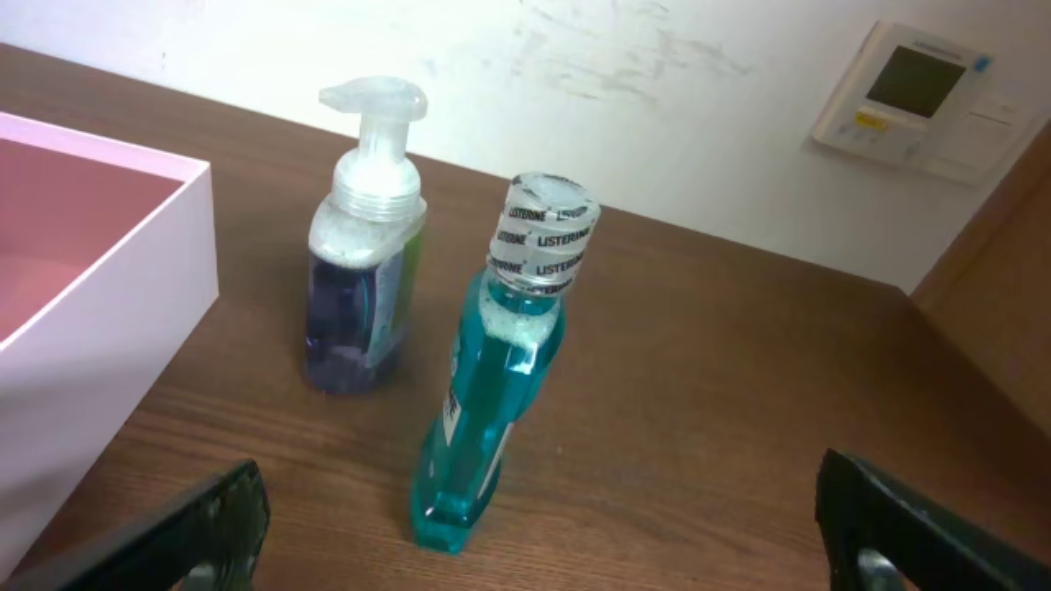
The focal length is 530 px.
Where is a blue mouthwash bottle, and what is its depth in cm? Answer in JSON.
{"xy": [513, 320], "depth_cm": 18.5}
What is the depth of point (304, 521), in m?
0.243
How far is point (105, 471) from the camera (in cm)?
23.7
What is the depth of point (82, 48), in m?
0.539
